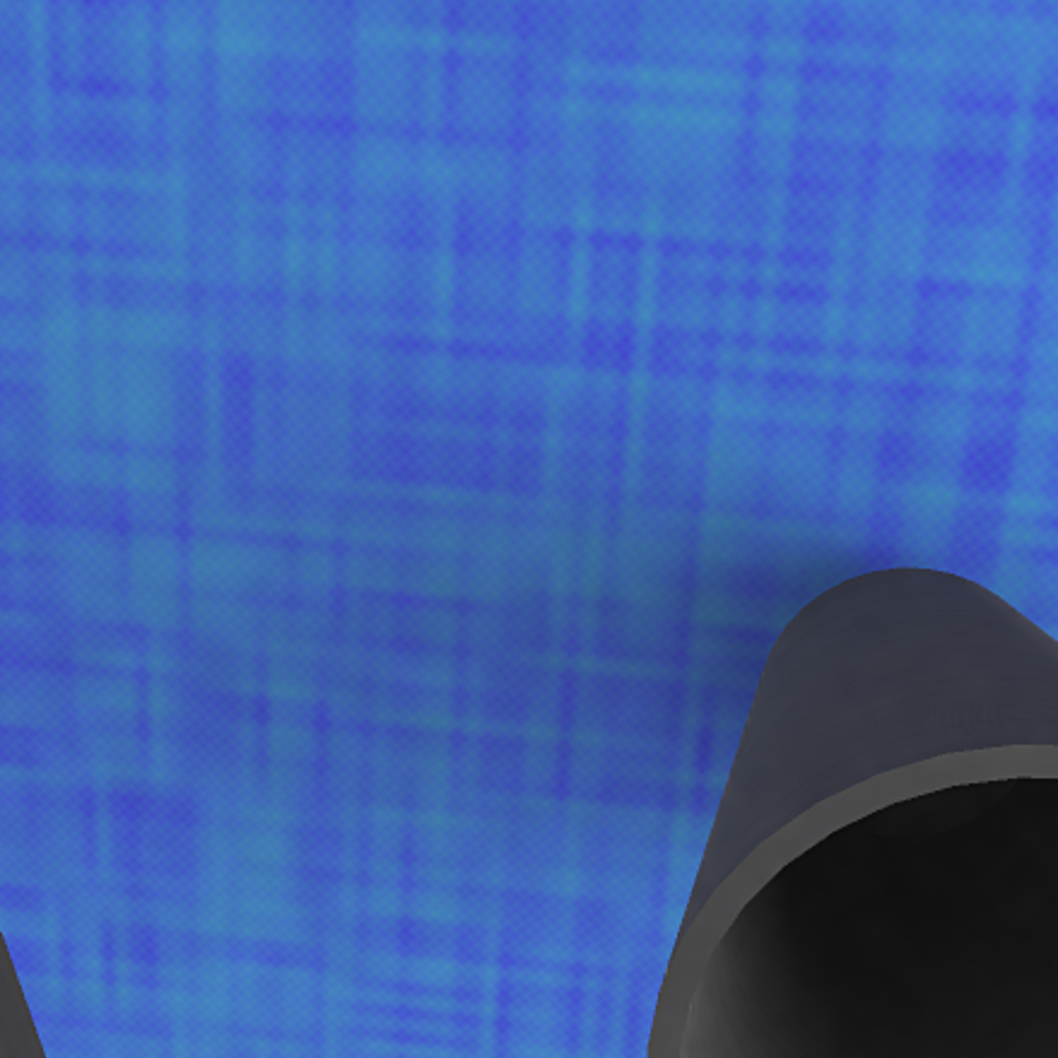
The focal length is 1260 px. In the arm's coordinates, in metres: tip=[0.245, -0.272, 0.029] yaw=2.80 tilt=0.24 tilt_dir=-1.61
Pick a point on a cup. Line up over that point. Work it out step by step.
Cup: at (986, 912)
Going straight down, the gripper lands at: (720, 568)
Offset right in the picture ≈ 0.039 m
Offset up in the picture ≈ -0.045 m
Picture right, in the arm's axes = (cos(yaw), sin(yaw)) = (cos(2.80), sin(2.80)) = (-0.942, 0.335)
Picture up, in the arm's axes = (-sin(yaw), cos(yaw)) = (-0.335, -0.942)
Move = offset right * picture right + offset up * picture up = 0.039 * (-0.942, 0.335) + (-0.045) * (-0.335, -0.942) = (-0.022, 0.055) m
Target = tip + move = (0.245, -0.272) + (-0.022, 0.055) = (0.223, -0.217) m
Length of the move = sqrt((-0.022)^2 + 0.055^2) = 0.059 m
Lined up before moving (within 0.02 m)? 0.059 >= 0.02, so no
